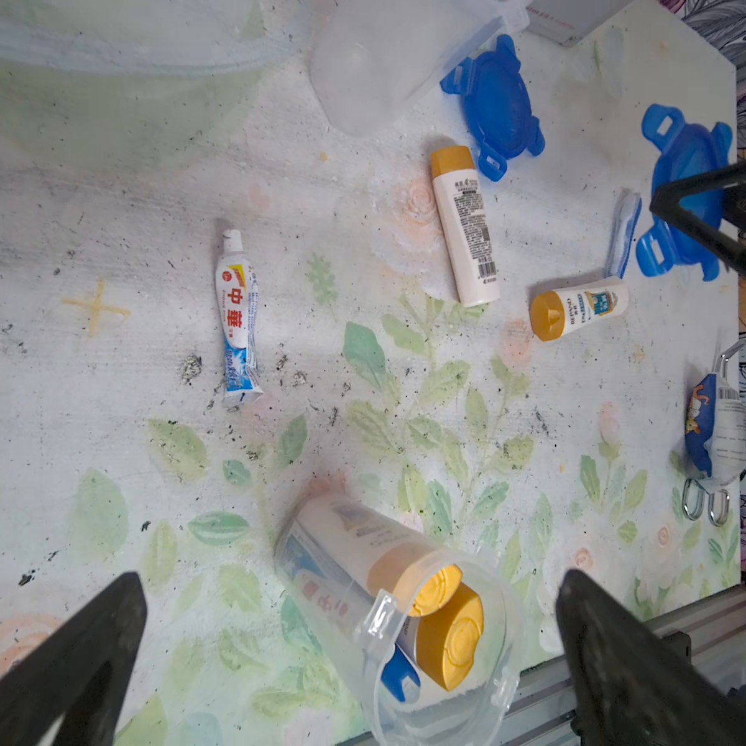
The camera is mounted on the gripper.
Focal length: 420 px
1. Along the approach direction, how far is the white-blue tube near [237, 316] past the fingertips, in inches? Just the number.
6.9
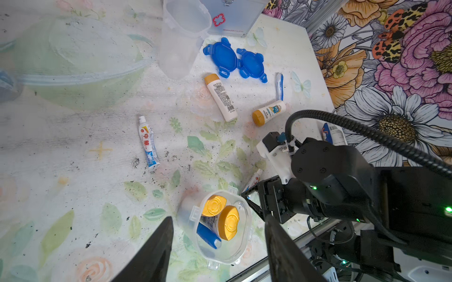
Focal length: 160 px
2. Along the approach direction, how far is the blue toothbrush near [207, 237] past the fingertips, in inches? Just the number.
3.2
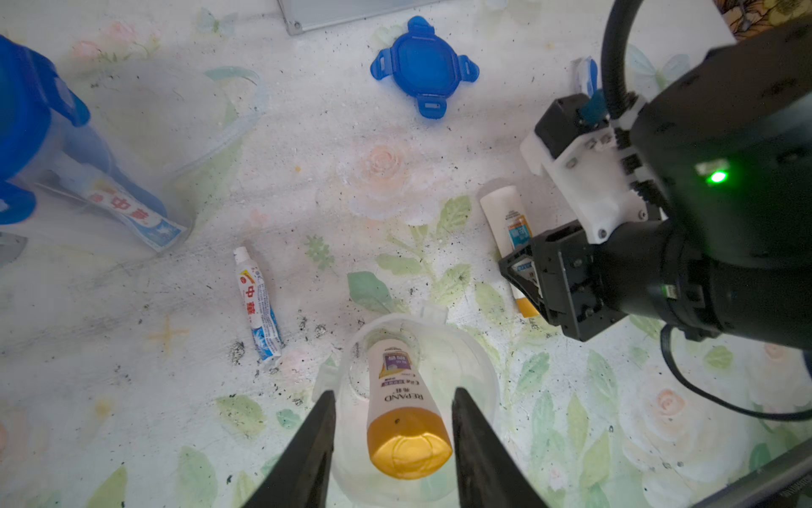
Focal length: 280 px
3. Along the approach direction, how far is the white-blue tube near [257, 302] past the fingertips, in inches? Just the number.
5.2
